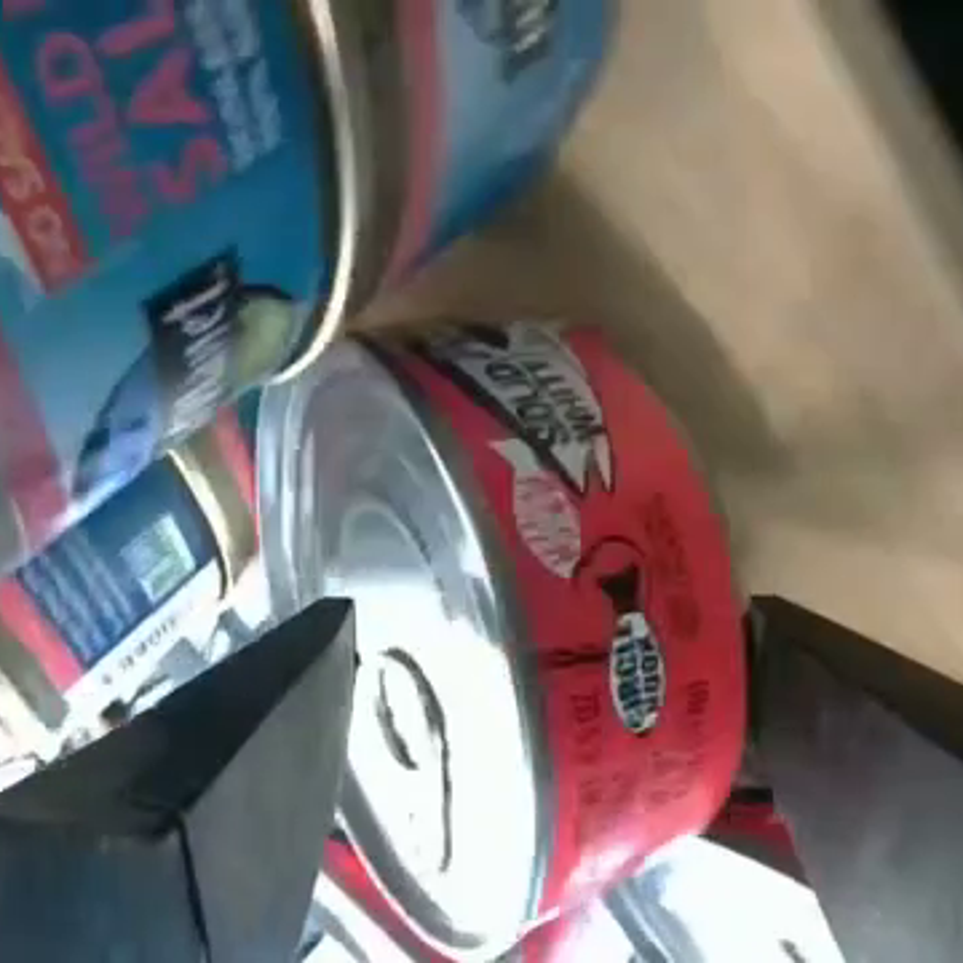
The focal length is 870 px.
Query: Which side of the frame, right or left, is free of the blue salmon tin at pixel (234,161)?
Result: right
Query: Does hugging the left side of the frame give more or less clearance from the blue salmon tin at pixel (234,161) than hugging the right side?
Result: less
